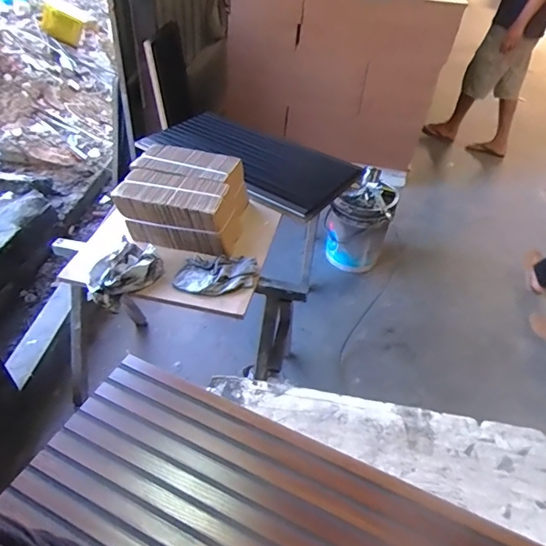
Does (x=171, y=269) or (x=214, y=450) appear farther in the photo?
(x=171, y=269)

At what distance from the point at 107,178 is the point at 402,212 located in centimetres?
176.7

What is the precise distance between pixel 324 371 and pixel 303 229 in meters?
0.623

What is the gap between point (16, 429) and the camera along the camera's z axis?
1342 mm

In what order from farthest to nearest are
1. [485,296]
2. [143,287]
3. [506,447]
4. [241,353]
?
[485,296] > [241,353] > [143,287] > [506,447]

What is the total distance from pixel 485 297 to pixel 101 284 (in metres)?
1.688

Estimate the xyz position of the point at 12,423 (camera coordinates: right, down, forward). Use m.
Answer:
(-0.771, 0.444, 1.329)

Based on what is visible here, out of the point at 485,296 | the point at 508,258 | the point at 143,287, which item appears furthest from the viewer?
the point at 508,258

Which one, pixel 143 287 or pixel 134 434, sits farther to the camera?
pixel 143 287

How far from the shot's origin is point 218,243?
1316 mm

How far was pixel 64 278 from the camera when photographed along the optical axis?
1.238m

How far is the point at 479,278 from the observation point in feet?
7.063

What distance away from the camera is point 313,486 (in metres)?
0.622

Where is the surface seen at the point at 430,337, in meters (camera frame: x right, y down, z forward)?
(0.682, 0.278, 1.941)

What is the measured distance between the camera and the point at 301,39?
241.5 cm

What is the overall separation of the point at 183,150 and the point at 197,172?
14.6 cm

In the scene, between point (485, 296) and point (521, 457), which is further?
point (485, 296)

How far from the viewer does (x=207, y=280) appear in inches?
48.90

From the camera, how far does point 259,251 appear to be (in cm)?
147.3

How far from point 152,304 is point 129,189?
0.618 m

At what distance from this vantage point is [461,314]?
2.001 metres

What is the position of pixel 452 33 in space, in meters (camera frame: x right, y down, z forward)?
(0.926, -1.231, 2.315)

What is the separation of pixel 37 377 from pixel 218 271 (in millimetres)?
760
